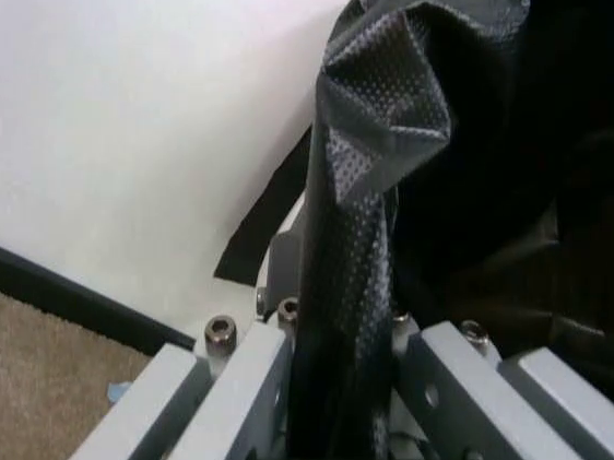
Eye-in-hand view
Work out how much farther the spot at pixel <285, 21> lies from the camera than the spot at pixel <472, 388> does. Answer in mm. Just the number.
Answer: 243
Depth to the spot at pixel <9, 79>, please. Answer in mm. Just the number.
Answer: 290
Distance of the spot at pixel <85, 124> from the lens (mm)? Just the number.
Answer: 324
I want to know how far the spot at pixel <215, 152> is from the spot at pixel <472, 388>. Answer in mm. Just the number.
Answer: 334
What is the distance between the camera and the spot at pixel <215, 152> (mm)? Just the number.
Answer: 369
how much further is the spot at pixel <155, 156> than the spot at pixel <133, 42> from the cam
Answer in mm. Just the number.
Answer: 60
